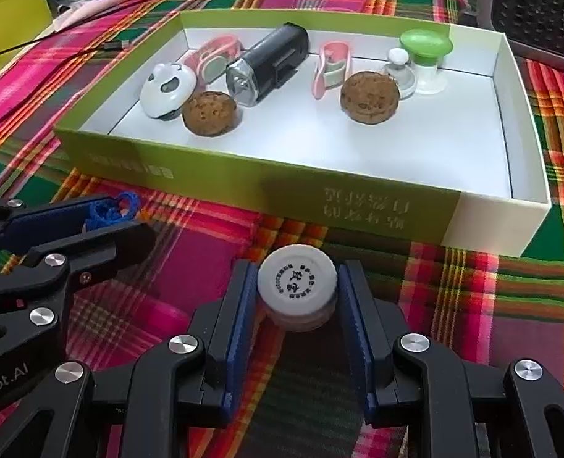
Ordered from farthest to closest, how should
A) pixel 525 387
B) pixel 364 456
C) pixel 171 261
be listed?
pixel 171 261 → pixel 364 456 → pixel 525 387

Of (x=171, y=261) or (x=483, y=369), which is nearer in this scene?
(x=483, y=369)

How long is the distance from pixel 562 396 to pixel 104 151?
199 millimetres

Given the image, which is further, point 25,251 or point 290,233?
point 290,233

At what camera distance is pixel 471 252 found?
0.477ft

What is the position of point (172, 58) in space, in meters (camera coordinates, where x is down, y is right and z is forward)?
(-0.127, -0.085, 0.260)

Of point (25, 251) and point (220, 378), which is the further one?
point (25, 251)

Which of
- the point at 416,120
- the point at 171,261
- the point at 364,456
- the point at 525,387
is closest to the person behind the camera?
the point at 525,387

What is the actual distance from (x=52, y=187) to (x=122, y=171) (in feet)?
0.209

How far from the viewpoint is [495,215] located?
0.410 ft

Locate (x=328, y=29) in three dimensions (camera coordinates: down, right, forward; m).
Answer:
(-0.132, 0.031, 0.227)

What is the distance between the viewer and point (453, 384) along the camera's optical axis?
67mm

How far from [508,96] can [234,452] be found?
0.710ft

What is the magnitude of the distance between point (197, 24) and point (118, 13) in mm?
207

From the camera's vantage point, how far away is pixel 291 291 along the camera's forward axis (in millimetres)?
122

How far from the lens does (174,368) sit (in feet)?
0.250

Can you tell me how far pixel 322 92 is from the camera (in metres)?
0.215

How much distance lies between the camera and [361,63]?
0.235m

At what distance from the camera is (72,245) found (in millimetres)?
118

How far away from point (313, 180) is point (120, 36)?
0.311 meters

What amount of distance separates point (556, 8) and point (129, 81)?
0.301 meters

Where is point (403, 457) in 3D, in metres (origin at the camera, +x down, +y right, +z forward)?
(0.078, 0.039, 0.107)

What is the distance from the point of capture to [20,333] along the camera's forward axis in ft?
0.252
